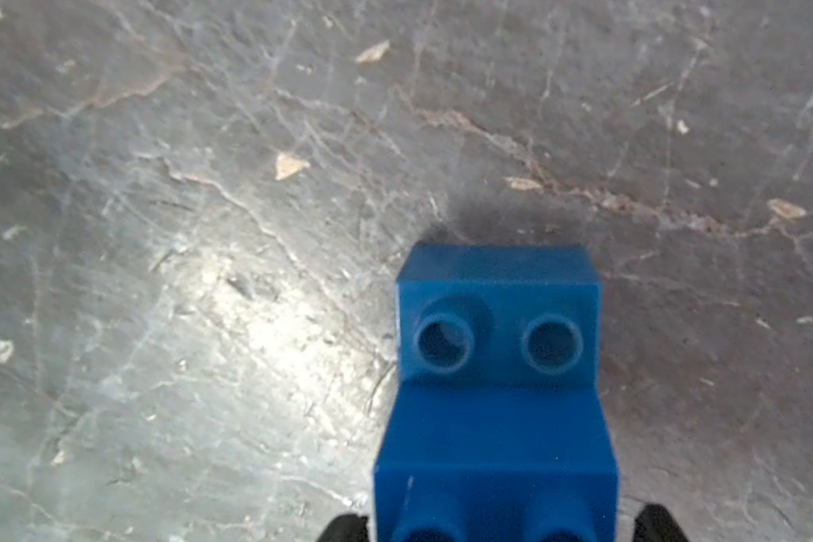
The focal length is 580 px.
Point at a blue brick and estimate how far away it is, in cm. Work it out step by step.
Pixel: (498, 309)
Edges: (398, 313), (598, 317)
Apparent size = √((598 - 398)² + (317 - 313)²) = 200 px
Real size ≈ 3.0 cm
Distance = focal length · real size / apparent size = 580 · 3.0 / 200 = 8.7 cm
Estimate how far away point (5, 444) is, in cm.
11.7
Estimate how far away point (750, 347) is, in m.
0.110
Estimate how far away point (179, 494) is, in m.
0.119
